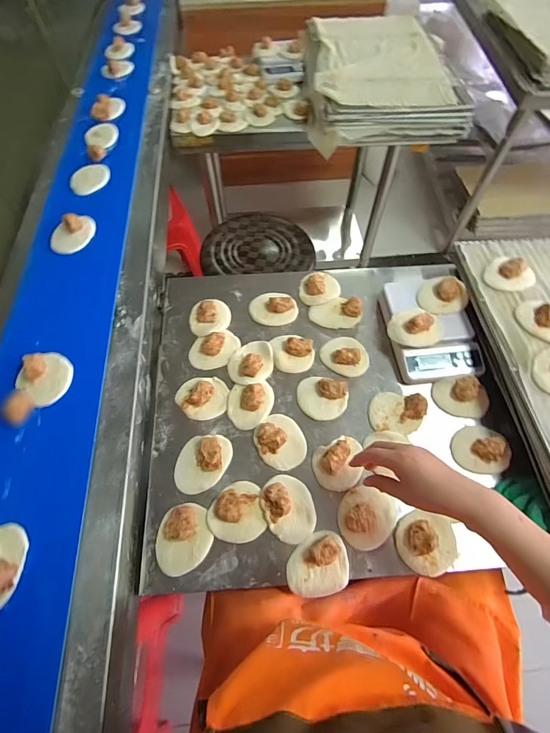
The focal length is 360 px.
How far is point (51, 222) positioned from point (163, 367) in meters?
0.449

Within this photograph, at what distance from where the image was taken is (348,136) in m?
1.005

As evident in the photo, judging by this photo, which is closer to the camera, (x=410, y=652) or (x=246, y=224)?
(x=410, y=652)

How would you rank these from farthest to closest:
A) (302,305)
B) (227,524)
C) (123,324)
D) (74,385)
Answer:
1. (302,305)
2. (123,324)
3. (74,385)
4. (227,524)

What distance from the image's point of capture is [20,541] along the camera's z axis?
49.5cm

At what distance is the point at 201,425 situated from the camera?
2.079 ft

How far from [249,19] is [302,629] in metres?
2.105

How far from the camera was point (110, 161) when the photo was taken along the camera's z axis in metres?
0.921

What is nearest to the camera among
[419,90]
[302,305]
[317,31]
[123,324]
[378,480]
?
[378,480]

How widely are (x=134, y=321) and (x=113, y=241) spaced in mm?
223

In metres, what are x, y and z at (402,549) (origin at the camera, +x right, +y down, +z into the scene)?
(0.192, 0.277, 0.539)

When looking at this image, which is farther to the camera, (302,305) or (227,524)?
(302,305)

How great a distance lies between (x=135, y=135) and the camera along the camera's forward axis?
975 mm

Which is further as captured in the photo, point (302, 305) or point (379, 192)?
point (379, 192)

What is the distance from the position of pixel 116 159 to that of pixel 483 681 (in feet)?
4.116

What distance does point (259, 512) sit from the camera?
56.3 centimetres

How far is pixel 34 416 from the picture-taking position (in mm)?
588

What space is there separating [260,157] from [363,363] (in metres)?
1.424

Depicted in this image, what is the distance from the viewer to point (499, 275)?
2.295ft

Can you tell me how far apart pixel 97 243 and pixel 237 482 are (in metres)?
0.599

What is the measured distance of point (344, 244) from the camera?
6.330ft

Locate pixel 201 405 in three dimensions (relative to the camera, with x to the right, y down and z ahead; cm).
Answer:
(-13.2, 7.0, 64.3)

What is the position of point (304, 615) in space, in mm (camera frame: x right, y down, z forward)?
(42, 362, 520)
